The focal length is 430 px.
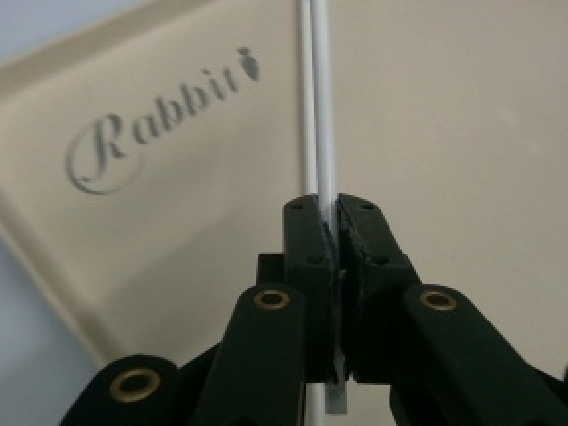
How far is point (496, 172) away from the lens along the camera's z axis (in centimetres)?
21.0

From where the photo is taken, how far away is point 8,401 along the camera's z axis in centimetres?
13.8

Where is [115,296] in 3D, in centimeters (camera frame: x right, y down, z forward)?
(-6.1, 3.0, 15.6)

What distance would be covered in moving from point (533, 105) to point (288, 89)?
0.138 metres

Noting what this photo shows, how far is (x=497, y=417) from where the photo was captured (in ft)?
0.157

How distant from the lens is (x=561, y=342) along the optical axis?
0.181 m

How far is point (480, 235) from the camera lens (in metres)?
0.193

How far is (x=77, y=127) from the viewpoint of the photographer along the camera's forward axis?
0.180 m

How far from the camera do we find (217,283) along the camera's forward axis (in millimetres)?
164

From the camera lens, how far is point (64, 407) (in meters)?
0.140

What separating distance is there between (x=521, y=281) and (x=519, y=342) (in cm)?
2.7

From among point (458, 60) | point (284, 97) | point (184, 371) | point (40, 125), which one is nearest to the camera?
point (184, 371)

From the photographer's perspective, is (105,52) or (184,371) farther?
(105,52)

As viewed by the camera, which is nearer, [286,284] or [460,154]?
[286,284]

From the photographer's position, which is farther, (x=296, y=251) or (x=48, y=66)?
(x=48, y=66)

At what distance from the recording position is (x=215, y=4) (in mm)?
220

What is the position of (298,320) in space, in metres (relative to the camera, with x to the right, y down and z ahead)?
(0.002, 0.017, 0.067)

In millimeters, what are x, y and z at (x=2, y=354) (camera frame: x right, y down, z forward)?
(-93, 47, 143)

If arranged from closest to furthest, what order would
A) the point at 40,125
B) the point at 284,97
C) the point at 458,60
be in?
the point at 40,125 < the point at 284,97 < the point at 458,60

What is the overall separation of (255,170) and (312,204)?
88 millimetres

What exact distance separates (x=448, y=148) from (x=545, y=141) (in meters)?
0.060

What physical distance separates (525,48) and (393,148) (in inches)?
4.89

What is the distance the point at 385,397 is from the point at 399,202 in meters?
0.082
